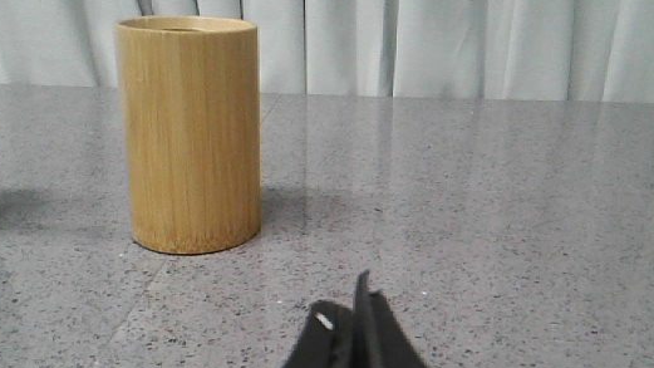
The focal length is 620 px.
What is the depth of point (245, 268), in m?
0.356
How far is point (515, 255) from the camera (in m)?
0.374
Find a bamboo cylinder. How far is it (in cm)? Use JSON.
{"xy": [187, 68], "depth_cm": 33.1}
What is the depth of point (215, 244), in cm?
36.9
